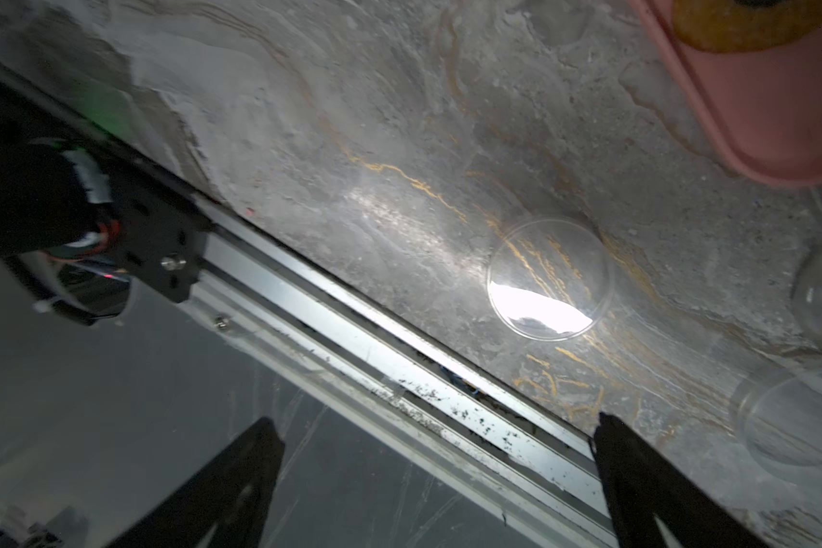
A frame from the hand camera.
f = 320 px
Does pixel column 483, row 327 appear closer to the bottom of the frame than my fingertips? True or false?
False
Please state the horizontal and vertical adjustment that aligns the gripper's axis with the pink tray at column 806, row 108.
Right 15.2 cm, up 7.8 cm
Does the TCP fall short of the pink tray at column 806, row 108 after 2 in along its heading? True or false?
True
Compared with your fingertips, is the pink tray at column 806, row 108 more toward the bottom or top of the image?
Top
